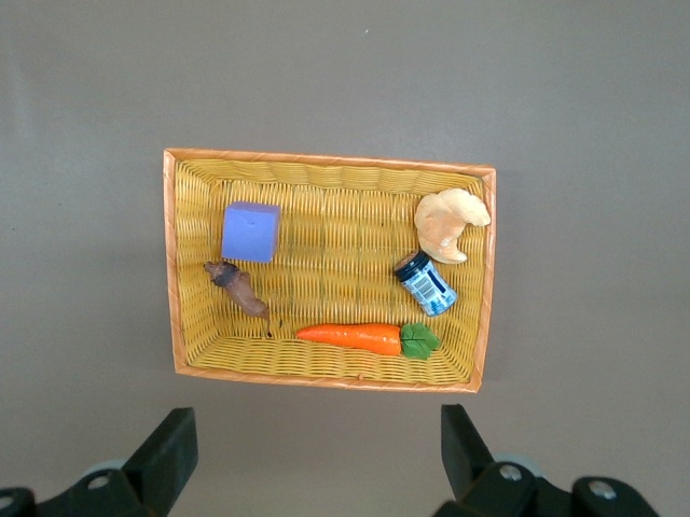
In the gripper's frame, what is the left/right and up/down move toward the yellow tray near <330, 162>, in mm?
Move 6 millimeters to the left and 136 millimeters up.
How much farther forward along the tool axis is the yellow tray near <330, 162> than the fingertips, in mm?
340 millimeters from the fingertips.
